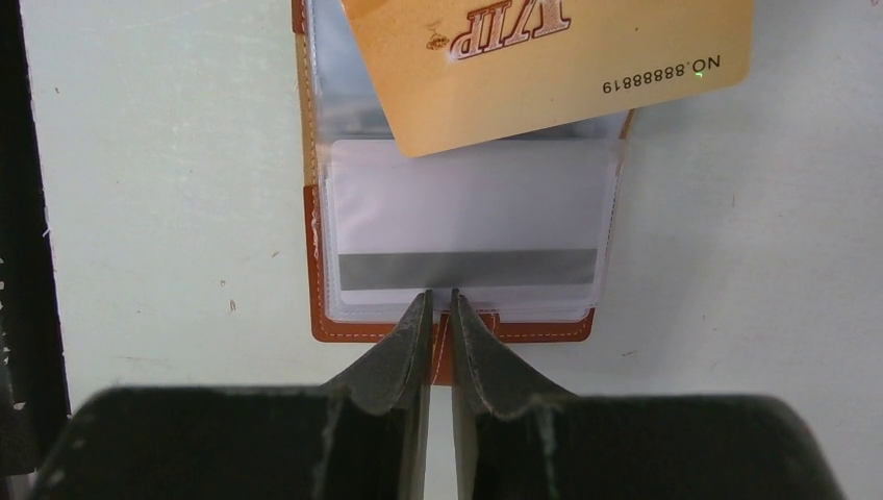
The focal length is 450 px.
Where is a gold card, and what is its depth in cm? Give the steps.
Pixel: (492, 70)
Edge pixels: (371, 78), (743, 78)
Span in pixels = 743 − 371 = 372 px
Physical span ≈ 8.5 cm
Distance = focal length × physical span / span in pixels = 450 × 8.5 / 372 = 10.3 cm
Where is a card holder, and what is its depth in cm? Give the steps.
Pixel: (482, 218)
Edge pixels: (304, 170), (618, 172)
Span in pixels = √((618 − 304)² + (172 − 170)²) = 314 px
Physical span ≈ 9.8 cm
Distance = focal length × physical span / span in pixels = 450 × 9.8 / 314 = 14.0 cm
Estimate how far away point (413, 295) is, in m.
0.15
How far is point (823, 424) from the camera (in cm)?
21.3
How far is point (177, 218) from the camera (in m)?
0.14
